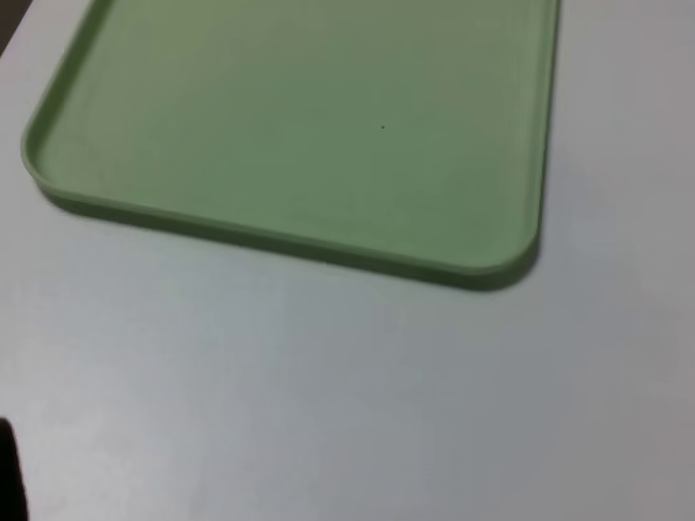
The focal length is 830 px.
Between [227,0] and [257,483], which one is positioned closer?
[257,483]

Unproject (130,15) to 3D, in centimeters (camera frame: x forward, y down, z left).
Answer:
(48.7, -14.4, 12.8)

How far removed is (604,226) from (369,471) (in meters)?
0.177

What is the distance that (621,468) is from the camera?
36.4cm

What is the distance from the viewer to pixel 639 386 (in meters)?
0.384

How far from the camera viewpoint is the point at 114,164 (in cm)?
43.1

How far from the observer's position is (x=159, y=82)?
0.461 m

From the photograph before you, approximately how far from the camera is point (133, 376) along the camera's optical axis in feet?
1.221

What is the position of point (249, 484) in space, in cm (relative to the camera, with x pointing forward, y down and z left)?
(35.0, 9.4, 4.1)

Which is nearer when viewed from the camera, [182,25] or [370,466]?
[370,466]

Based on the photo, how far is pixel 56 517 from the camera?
33.8 cm

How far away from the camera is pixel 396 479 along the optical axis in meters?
0.355

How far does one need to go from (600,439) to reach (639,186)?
0.143m

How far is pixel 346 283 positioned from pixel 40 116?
18.7 centimetres

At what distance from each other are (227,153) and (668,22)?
0.280 m

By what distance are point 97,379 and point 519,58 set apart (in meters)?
0.295

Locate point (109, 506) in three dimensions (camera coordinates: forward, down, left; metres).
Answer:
(0.342, 0.101, 0.098)

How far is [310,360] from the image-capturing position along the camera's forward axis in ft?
1.251

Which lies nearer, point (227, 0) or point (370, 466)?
point (370, 466)

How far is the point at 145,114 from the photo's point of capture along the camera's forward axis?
17.68 inches
